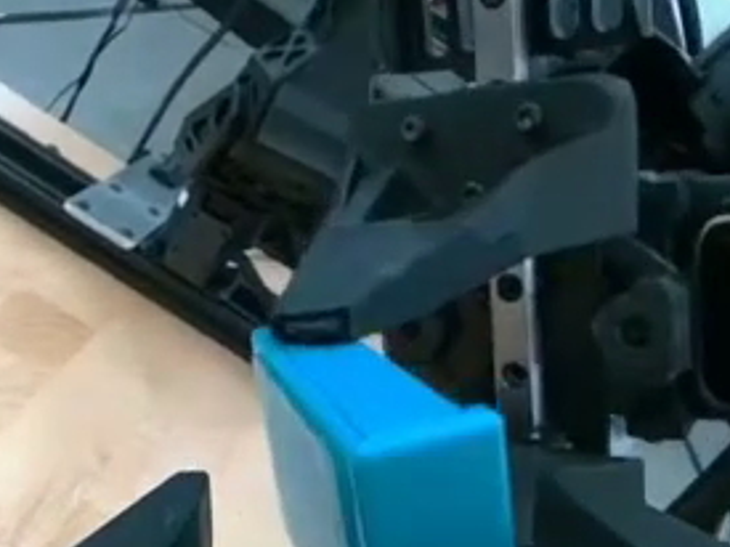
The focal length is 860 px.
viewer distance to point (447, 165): 7 inches.
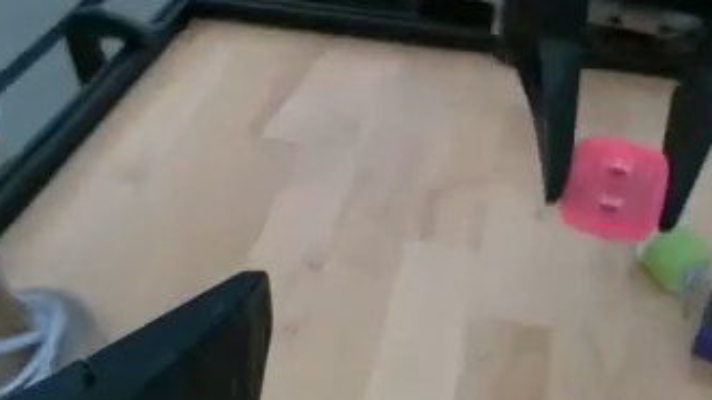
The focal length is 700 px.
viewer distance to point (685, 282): 16 inches.
